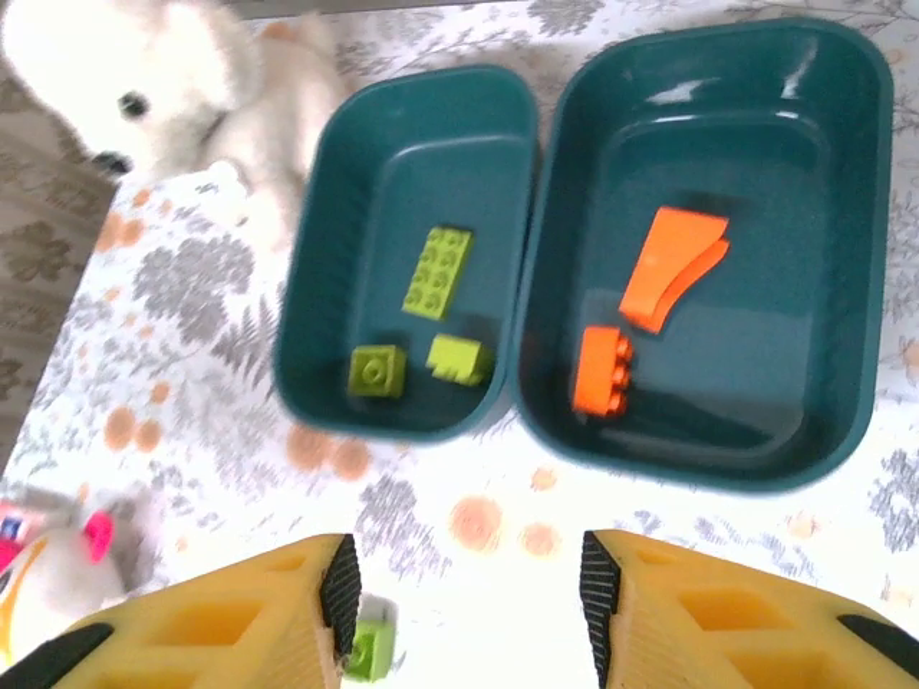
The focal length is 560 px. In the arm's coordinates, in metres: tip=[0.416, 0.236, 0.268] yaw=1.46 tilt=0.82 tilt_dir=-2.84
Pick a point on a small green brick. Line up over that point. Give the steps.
Small green brick: at (448, 244)
Going straight down, the gripper lands at: (645, 526)
Error right in the picture ≈ -0.110 m
Error up in the picture ≈ 0.191 m
Picture right, in the arm's axes = (cos(yaw), sin(yaw)) = (cos(1.46), sin(1.46)) = (0.111, 0.994)
Picture up, in the arm's axes = (-sin(yaw), cos(yaw)) = (-0.994, 0.111)
Move = error right × picture right + error up × picture up = -0.110 × (0.111, 0.994) + 0.191 × (-0.994, 0.111) = (-0.202, -0.088) m
Target = tip + move = (0.416, 0.236) + (-0.202, -0.088) = (0.214, 0.148) m
Length of the move = √((-0.202)² + (-0.088)²) = 0.220 m
Lined up already (within 0.02 m)? 0.220 ≥ 0.02, so no
